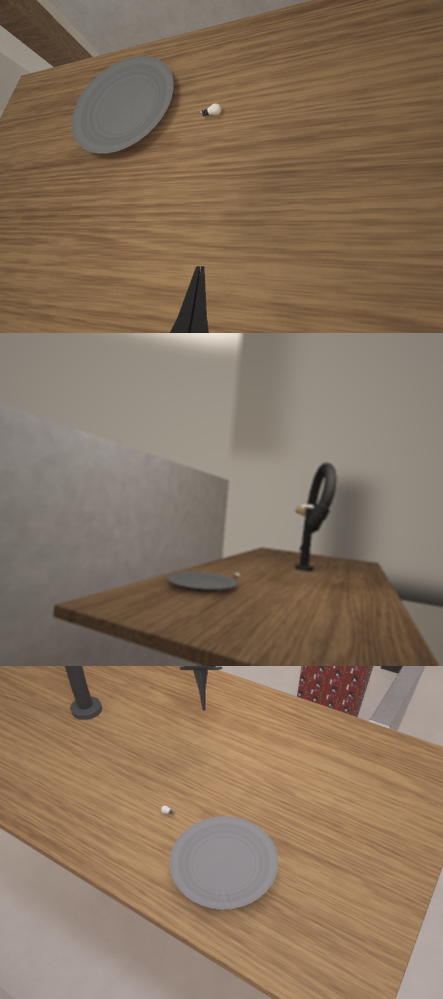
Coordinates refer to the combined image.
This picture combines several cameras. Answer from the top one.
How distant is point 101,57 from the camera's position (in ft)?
1.597

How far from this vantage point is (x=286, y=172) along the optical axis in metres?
0.269

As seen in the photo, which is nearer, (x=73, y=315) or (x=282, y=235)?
(x=282, y=235)

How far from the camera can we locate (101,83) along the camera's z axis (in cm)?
42.5

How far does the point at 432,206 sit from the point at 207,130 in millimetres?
307

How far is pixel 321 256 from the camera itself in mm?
225

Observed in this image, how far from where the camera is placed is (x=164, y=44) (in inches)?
17.37

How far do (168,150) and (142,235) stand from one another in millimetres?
142

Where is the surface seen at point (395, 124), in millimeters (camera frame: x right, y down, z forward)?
(235, -57, 256)

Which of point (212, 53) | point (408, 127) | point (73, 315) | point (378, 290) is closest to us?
point (378, 290)

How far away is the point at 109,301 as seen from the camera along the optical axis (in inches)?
10.53

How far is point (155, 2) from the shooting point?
661 mm

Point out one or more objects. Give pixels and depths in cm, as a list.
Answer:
- bulb (212,110): 31.9 cm
- plate (122,104): 39.8 cm

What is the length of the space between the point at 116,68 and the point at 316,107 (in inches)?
16.72

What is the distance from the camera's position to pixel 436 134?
0.239 metres

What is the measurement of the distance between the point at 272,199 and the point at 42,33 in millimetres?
2408

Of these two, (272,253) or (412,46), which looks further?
(412,46)

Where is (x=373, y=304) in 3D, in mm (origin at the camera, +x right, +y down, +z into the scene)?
(159, 145, 199)
